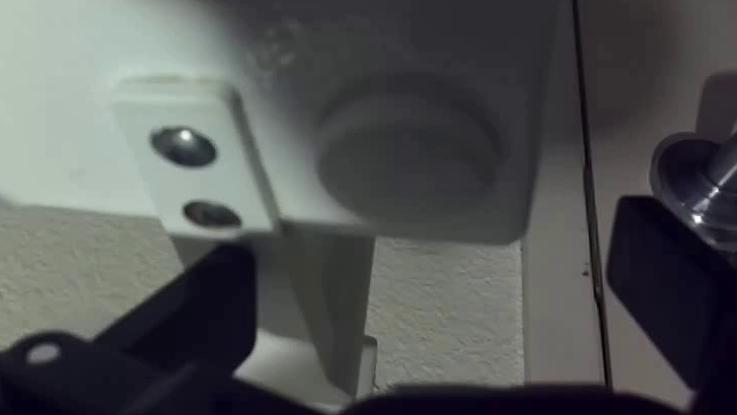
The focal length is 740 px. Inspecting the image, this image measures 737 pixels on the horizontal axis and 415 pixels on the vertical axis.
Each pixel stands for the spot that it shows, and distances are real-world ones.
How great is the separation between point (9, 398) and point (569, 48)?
1.693 ft

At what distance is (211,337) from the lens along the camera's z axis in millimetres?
98

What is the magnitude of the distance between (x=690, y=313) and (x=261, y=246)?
0.253 ft

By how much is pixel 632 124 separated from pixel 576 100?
39 mm

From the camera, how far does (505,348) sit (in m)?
0.41

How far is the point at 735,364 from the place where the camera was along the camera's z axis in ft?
0.33

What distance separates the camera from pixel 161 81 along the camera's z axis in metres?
0.11

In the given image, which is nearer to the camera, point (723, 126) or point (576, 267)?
point (576, 267)

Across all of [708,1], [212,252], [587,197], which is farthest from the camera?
[708,1]

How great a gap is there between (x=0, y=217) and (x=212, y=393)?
0.34m

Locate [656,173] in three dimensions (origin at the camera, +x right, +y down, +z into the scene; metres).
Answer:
(0.179, -0.023, 0.495)

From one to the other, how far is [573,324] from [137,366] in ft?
1.17

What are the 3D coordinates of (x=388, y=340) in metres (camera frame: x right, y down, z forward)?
(0.009, 0.069, 0.399)

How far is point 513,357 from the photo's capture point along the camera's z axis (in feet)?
1.34

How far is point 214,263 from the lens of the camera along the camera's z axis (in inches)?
5.10

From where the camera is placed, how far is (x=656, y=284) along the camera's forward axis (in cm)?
15.2

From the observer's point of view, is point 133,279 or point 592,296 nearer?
point 133,279

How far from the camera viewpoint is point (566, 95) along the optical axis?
524mm

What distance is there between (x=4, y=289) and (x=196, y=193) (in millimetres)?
287

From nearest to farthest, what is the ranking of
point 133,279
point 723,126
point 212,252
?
point 212,252 → point 133,279 → point 723,126

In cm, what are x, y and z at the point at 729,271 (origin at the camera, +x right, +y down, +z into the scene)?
(6.2, 1.1, 13.9)

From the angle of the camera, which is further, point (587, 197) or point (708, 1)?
point (708, 1)

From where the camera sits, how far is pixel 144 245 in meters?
0.39
